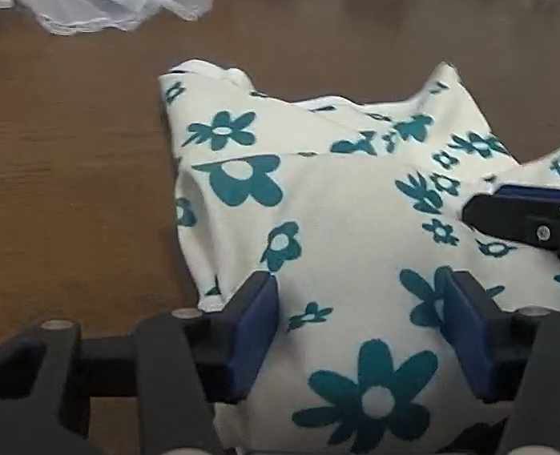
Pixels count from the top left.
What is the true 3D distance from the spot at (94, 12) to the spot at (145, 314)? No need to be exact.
28 centimetres
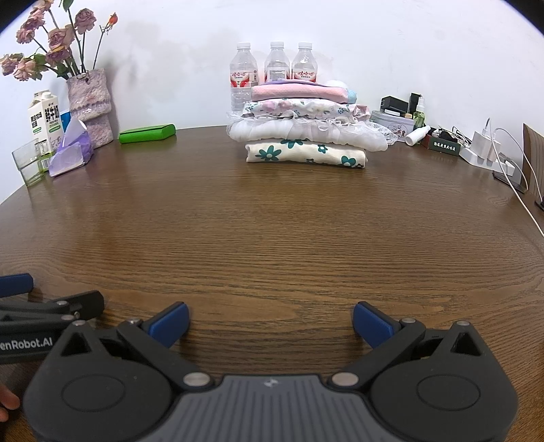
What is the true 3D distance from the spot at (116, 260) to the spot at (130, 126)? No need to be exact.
63 centimetres
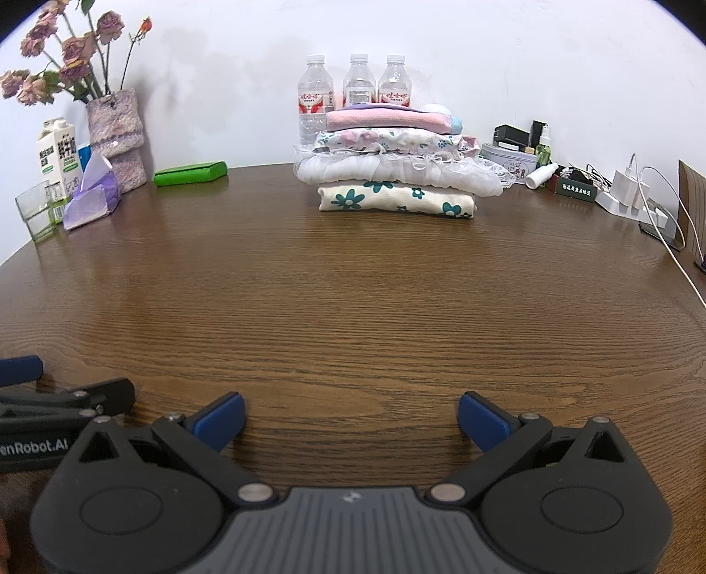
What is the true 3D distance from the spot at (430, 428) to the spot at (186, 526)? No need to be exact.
12 centimetres
